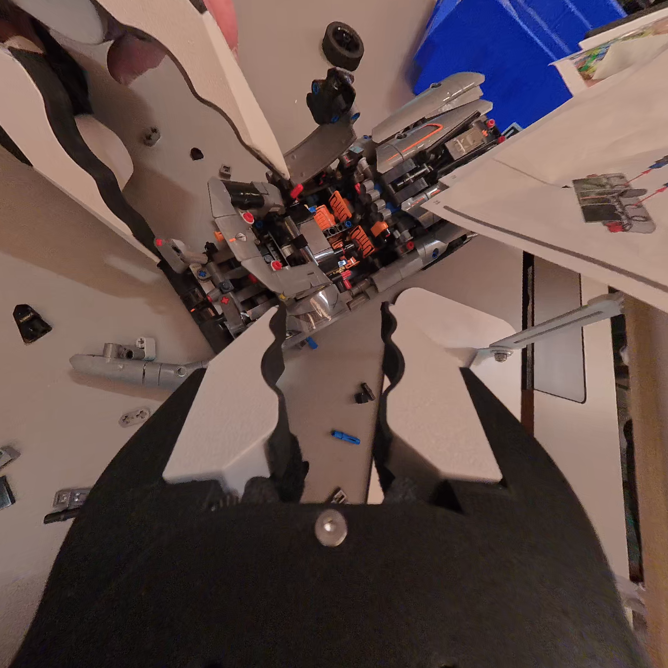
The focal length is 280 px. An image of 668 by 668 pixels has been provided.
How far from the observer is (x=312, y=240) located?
0.607 feet

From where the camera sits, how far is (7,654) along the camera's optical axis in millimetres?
143

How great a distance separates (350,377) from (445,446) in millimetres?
173

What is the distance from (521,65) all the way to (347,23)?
0.193m

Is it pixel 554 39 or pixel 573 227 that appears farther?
pixel 554 39

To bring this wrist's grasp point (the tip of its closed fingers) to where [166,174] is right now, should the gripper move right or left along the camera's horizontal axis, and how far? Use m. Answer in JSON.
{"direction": "left", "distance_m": 0.129}

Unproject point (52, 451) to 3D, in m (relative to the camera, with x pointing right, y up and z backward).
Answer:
(-0.163, -0.068, -0.163)

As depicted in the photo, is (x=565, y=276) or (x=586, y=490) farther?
(x=565, y=276)

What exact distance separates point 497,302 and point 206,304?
305 millimetres

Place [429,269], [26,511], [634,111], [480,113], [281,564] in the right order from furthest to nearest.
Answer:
[429,269] > [480,113] > [26,511] > [634,111] > [281,564]

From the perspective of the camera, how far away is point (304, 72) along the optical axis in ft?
0.917

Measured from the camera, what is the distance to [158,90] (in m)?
0.222

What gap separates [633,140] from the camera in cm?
12.3

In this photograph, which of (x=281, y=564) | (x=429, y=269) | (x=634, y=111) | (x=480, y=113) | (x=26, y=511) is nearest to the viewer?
(x=281, y=564)

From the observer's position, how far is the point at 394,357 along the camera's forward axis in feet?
0.332

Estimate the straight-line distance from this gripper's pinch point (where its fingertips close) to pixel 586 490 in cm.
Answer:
38.8

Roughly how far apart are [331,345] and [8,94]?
21.0 cm

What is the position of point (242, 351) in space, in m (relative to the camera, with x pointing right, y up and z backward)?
(-0.032, -0.006, -0.097)

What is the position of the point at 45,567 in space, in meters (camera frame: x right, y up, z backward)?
(-0.158, -0.128, -0.153)

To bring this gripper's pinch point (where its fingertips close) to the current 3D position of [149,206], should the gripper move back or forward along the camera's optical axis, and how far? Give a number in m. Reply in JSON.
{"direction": "forward", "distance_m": 0.053}

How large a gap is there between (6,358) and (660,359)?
0.330m

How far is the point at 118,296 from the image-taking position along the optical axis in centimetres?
18.9

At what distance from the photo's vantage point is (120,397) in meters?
0.179

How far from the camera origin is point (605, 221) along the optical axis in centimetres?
9.8

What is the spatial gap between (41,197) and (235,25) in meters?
0.160

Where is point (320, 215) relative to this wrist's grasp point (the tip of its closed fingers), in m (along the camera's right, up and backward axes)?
(-0.010, 0.071, -0.049)

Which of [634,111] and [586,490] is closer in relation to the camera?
[634,111]
